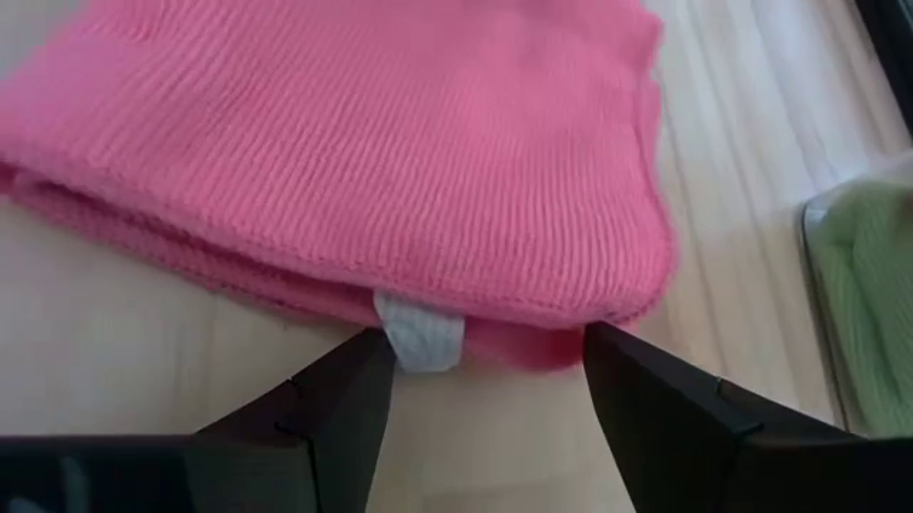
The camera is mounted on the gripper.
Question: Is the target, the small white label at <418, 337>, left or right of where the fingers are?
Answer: Left

